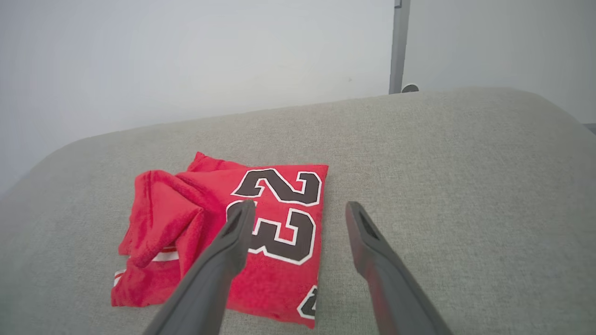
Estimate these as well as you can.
Give me the range from the camera to the garment seen at (267,282). Answer in a sentence.
The depth is 17.2cm.

what depth is point (261,249) at
Answer in a sentence.
I'd estimate 17.8cm.

Is the camera more than 20cm away from point (344,16)?
Yes

In terms of distance to the camera, which is greater: point (237,193) or point (373,146)? Tell me briefly.
Point (373,146).

Is point (260,196) more remote from the camera than point (402,140)?
No

Compute the depth of point (487,142) in camera coordinates. Answer in a sentence.
Point (487,142) sits about 27.4cm away.

